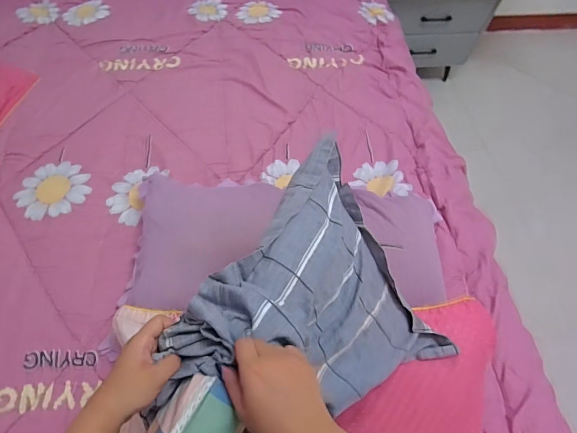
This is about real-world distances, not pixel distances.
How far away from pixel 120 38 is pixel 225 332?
1157 mm

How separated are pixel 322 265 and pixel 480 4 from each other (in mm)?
1604

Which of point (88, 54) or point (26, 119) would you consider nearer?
point (26, 119)

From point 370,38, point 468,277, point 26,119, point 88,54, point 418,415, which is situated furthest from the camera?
point 370,38

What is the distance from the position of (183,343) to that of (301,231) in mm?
188

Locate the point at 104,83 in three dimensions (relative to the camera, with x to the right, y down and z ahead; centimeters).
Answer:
(-55.6, -40.0, 111.1)

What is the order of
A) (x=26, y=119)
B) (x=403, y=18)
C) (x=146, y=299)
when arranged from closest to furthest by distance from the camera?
(x=146, y=299) → (x=26, y=119) → (x=403, y=18)

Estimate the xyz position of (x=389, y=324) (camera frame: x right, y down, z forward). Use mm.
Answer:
(148, 164, 634)

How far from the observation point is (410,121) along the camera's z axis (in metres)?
1.143

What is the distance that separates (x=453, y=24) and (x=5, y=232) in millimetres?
1763

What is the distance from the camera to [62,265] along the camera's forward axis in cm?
83.4

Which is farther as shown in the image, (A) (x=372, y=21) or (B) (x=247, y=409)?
(A) (x=372, y=21)

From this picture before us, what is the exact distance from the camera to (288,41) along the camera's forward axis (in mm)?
1276

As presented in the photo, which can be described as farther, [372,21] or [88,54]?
[372,21]

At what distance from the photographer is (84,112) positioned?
1.057 m

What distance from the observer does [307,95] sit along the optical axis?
46.26 inches

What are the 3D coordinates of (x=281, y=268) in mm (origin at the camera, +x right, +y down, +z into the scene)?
(-11, 60, 458)

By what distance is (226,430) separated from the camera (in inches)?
15.12

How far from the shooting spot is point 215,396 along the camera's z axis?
1.289 feet

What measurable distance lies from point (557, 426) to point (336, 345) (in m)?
0.487

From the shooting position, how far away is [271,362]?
372 mm

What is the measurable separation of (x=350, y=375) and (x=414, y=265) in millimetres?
284

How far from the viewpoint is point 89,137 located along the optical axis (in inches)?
40.00
